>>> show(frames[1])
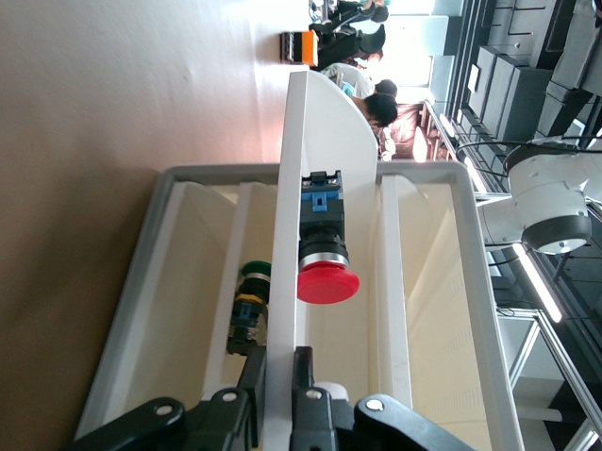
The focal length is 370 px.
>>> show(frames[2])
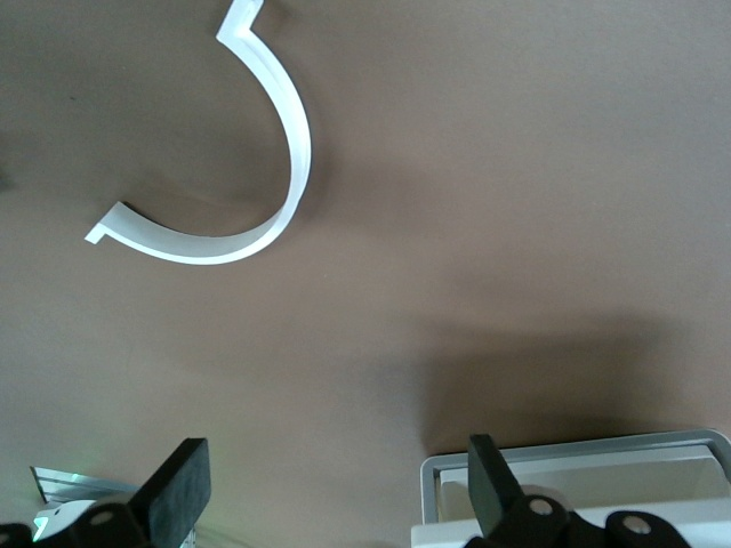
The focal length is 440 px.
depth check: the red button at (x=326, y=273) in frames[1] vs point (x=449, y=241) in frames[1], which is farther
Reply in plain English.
Probably point (x=449, y=241) in frames[1].
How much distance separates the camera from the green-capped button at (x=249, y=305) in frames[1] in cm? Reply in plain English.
The depth is 30.5 cm.
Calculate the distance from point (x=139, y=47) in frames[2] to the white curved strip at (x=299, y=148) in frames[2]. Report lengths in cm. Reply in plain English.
About 10.1 cm, straight-line.
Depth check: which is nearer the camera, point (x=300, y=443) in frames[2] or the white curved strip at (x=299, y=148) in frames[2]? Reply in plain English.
The white curved strip at (x=299, y=148) in frames[2] is the nearer one.
